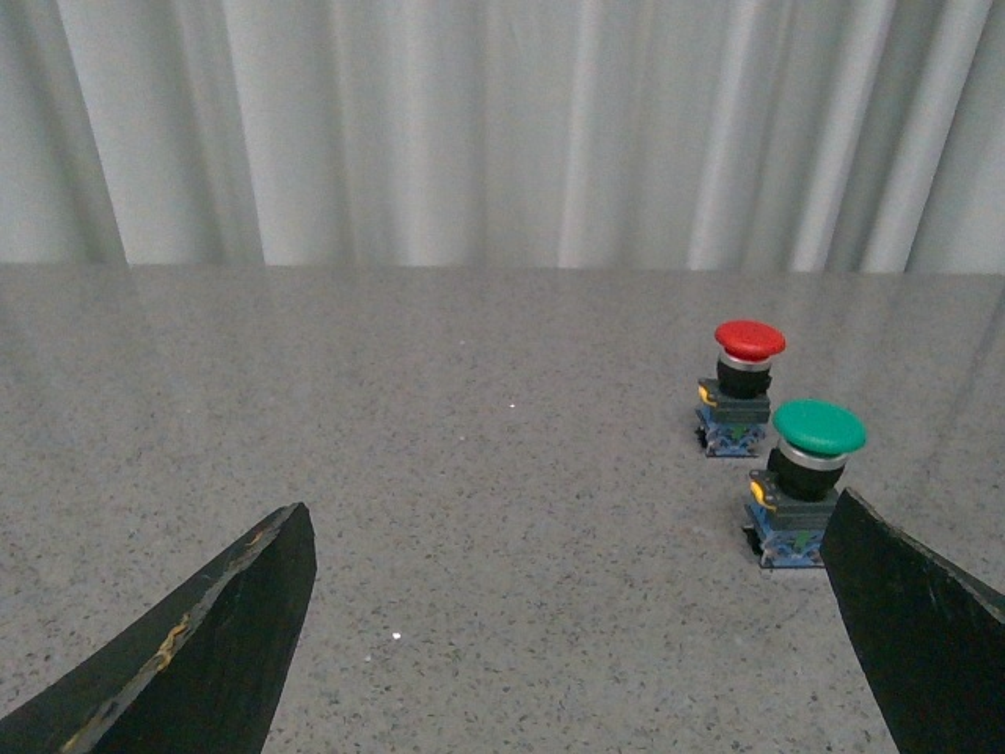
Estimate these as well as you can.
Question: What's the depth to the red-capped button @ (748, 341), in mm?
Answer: around 344 mm

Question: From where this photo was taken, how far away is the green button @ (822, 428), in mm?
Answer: around 270 mm

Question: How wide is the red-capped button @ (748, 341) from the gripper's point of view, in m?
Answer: around 0.036 m

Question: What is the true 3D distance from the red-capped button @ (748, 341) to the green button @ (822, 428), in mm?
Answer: around 85 mm

